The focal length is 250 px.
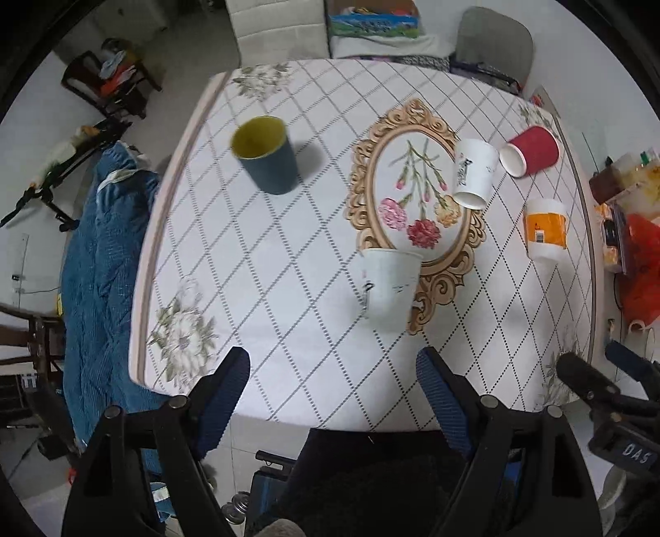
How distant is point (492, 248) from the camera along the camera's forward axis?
321 millimetres

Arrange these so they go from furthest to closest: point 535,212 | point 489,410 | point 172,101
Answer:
point 172,101 → point 535,212 → point 489,410

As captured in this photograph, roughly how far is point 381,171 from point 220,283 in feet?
0.937

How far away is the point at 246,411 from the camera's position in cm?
30.6

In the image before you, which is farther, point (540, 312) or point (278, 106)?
point (278, 106)

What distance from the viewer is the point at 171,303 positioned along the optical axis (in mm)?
338

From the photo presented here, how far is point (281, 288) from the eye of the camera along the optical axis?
0.329 m

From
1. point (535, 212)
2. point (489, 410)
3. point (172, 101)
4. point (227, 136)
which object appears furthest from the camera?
point (172, 101)

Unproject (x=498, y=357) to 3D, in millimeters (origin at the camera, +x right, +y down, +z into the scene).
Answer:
(243, 112, 299)

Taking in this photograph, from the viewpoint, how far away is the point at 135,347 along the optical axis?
0.328m

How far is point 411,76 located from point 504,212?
1.097 feet

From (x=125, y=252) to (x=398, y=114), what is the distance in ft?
2.816

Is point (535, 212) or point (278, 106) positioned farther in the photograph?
point (278, 106)

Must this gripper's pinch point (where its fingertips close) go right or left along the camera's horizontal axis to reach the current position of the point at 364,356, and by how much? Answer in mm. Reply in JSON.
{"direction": "right", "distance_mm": 41}

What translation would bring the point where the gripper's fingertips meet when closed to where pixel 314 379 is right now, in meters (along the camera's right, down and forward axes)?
(-0.022, 0.093, 0.179)

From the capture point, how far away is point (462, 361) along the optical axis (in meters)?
0.302

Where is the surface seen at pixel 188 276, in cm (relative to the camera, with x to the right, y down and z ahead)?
(-21.8, -0.6, 34.2)

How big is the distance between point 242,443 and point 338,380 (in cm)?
101.6

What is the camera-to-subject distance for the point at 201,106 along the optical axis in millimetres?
397

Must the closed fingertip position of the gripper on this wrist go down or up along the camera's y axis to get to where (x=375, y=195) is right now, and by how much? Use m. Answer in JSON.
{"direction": "up", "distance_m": 0.155}

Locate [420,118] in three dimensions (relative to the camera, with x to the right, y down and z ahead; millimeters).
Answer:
(155, -284, 359)

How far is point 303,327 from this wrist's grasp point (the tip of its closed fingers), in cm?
19.4

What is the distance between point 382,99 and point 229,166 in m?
0.296

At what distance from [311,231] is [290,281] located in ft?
0.242

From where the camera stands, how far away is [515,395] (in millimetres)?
287

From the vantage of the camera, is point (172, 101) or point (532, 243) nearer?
point (532, 243)

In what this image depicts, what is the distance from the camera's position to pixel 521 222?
12.77 inches
